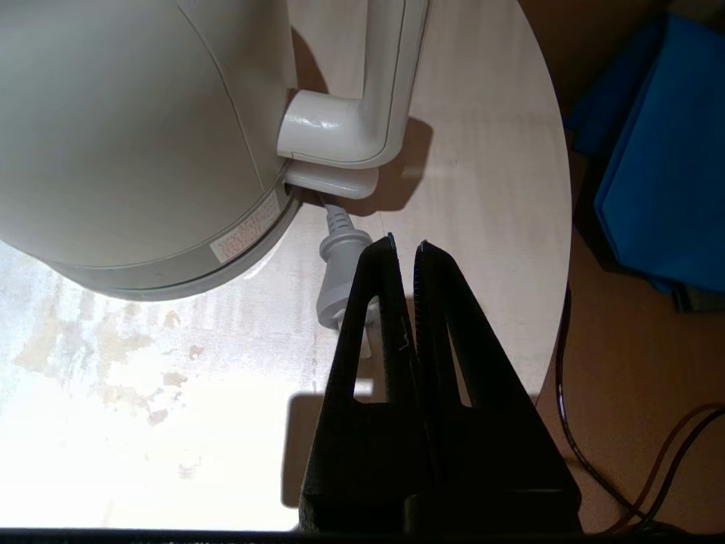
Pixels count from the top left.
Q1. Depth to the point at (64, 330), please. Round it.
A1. 9 in.

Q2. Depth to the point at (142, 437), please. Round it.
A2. 8 in.

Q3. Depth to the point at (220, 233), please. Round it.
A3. 8 in.

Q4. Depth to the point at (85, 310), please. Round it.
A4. 9 in.

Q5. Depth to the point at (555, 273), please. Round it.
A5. 9 in.

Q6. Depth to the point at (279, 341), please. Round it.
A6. 9 in.

